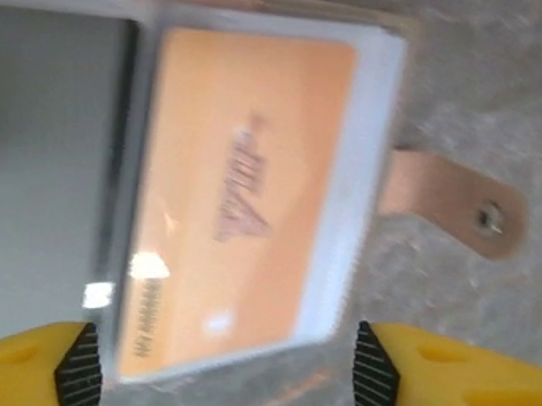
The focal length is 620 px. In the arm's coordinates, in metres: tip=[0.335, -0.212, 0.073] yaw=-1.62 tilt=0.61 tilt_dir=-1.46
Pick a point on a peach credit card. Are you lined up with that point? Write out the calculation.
Peach credit card: at (248, 108)
Where the gripper would land if lowered straight down: (77, 200)
Gap right in the image ≈ 0.039 m
Gap up in the image ≈ 0.017 m
Image right, in the arm's axes = (cos(yaw), sin(yaw)) = (cos(-1.62), sin(-1.62)) = (-0.049, -0.999)
Image up, in the arm's axes = (-sin(yaw), cos(yaw)) = (0.999, -0.049)
Move = gap right × image right + gap up × image up = 0.039 × (-0.049, -0.999) + 0.017 × (0.999, -0.049) = (0.015, -0.040) m
Goal = tip + move = (0.335, -0.212) + (0.015, -0.040) = (0.350, -0.252) m
Distance to move = √(0.015² + (-0.040)²) = 0.043 m
Lined up (within 0.02 m)? 0.043 ≥ 0.02, so no
